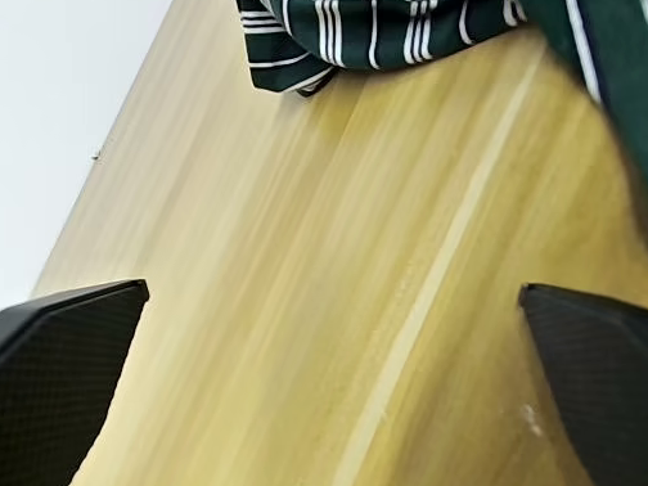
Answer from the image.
- Work out which of pixel <338, 111> and pixel <309, 475> is closer to the camera. Format: JSON
- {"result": "pixel <309, 475>"}
- Is it more than 0.07 m from the camera to pixel <450, 10>? Format: JSON
- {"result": true}
- How far off is pixel <242, 235> from whoever took this picture, in m? Format: JSON
- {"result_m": 0.22}
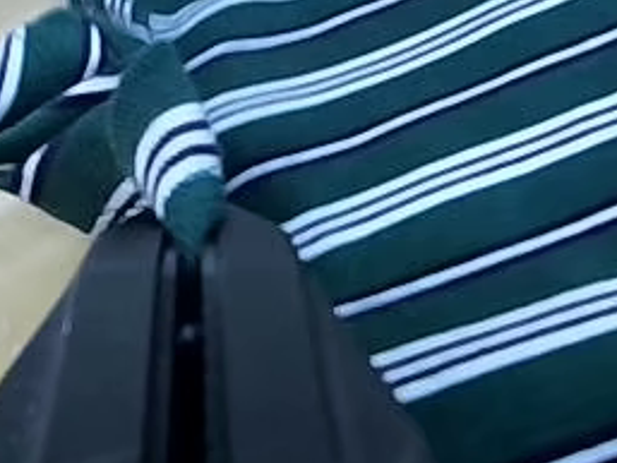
- Work out which of pixel <195, 185> and pixel <368, 202> is closer to the camera. Format: JSON
- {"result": "pixel <195, 185>"}
- Is it more than 0.07 m from the camera to pixel <558, 392>? Format: JSON
- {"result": true}
- How far off is pixel <258, 178> from whoever took this picture, in m? Format: JSON
- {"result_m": 0.12}
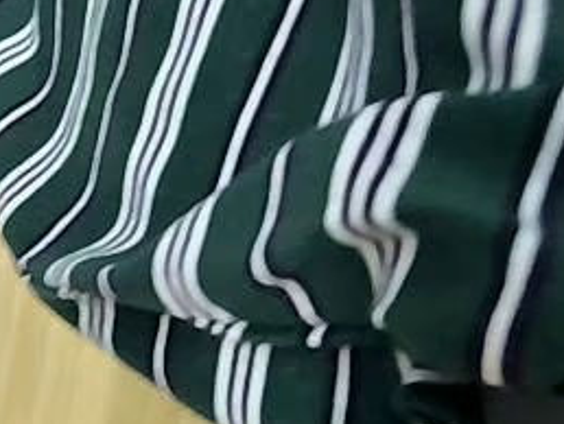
- Work out which of pixel <326, 197> and pixel <208, 73> is closer to the camera. Format: JSON
- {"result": "pixel <326, 197>"}
- Is it more than 0.06 m from the camera to pixel <243, 405>? Format: JSON
- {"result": true}
- How far off is pixel <167, 274> from whoever took this picture, in m? Format: JSON
- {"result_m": 0.14}
